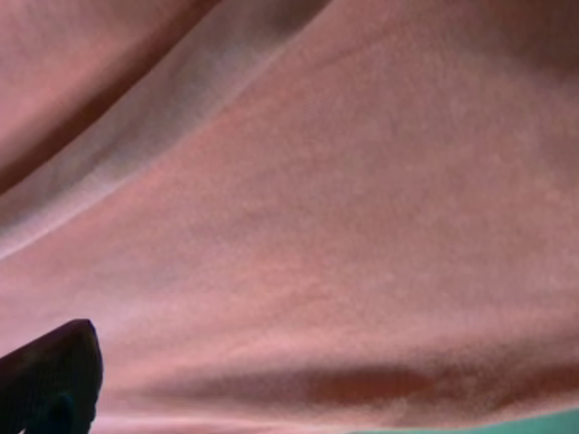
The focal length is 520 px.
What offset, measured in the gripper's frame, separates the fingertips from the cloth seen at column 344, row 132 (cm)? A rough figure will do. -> left: 0, then up: 3, then forward: 5
